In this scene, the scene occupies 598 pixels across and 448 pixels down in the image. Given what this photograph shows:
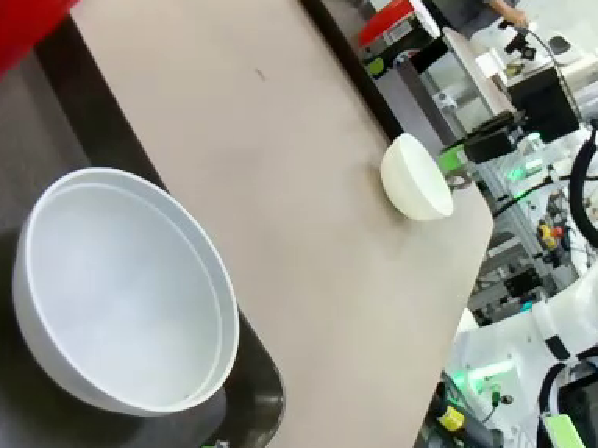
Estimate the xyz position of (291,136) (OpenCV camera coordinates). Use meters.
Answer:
(-0.008, -0.084, 0.543)

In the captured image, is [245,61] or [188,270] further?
[245,61]

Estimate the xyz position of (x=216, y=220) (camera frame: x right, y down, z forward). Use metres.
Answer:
(-0.057, -0.002, 0.387)

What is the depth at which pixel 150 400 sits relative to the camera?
0.778 feet

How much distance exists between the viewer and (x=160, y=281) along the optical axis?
0.917 ft

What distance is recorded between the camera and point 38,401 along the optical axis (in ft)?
0.720

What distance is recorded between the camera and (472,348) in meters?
0.942

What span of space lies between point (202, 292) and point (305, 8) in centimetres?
62.0

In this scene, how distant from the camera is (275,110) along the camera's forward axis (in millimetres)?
545

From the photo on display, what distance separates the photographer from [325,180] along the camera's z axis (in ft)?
1.818

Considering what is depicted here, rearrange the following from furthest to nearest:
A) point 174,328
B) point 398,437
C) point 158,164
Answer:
1. point 398,437
2. point 158,164
3. point 174,328

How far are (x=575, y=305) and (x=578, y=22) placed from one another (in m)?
3.711

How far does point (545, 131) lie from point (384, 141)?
0.755 ft

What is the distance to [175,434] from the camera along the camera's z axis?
270 mm

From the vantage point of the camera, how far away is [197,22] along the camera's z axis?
50.4cm

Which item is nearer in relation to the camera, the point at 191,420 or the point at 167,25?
the point at 191,420

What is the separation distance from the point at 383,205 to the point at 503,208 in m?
2.037

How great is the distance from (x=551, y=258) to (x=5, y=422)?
264.6 centimetres

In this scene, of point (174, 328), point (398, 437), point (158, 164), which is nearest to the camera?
point (174, 328)

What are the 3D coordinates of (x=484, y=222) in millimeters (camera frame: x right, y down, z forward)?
(339, -3, 998)

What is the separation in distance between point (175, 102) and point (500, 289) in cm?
257.8

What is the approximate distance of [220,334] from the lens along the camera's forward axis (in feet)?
0.874
